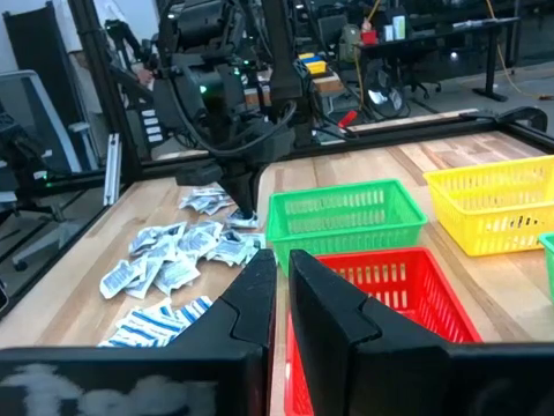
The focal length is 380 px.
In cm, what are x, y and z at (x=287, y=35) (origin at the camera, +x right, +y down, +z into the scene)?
(1.7, -28.8, 62.5)

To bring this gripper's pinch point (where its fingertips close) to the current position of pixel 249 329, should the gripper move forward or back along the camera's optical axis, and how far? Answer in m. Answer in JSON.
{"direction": "back", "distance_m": 0.047}

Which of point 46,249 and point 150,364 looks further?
point 46,249

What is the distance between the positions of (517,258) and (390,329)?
376 mm

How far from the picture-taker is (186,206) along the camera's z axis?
0.605m

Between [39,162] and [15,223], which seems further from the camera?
[15,223]

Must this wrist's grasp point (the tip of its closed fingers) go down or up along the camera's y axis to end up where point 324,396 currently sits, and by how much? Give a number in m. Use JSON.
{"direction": "down", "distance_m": 0.021}

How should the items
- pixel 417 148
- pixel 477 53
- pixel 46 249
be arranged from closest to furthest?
pixel 417 148
pixel 46 249
pixel 477 53

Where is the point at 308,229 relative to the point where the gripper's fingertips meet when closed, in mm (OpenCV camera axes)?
(34, 8, 352)

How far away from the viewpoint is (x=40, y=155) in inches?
30.57

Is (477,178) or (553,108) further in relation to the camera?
(553,108)

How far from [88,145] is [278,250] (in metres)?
1.984

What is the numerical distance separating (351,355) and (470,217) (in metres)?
0.335

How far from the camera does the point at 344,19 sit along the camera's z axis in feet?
11.762

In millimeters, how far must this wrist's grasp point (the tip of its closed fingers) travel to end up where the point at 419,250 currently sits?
227

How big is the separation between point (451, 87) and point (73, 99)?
13.083 ft

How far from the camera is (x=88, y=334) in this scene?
34.7 cm

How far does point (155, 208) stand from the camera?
61.6cm

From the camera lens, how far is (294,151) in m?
0.743

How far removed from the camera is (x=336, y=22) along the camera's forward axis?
3604 millimetres

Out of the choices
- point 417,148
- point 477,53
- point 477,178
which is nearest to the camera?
point 477,178

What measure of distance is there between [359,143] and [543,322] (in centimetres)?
49.2

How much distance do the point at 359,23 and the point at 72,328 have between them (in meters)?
3.867

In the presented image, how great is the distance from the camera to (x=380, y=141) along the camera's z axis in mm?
741

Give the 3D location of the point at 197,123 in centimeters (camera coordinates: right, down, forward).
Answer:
(-8.7, -9.3, 40.7)

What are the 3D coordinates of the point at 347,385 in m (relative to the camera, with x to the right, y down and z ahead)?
(0.012, 0.031, 0.067)

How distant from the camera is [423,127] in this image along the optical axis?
0.764 metres
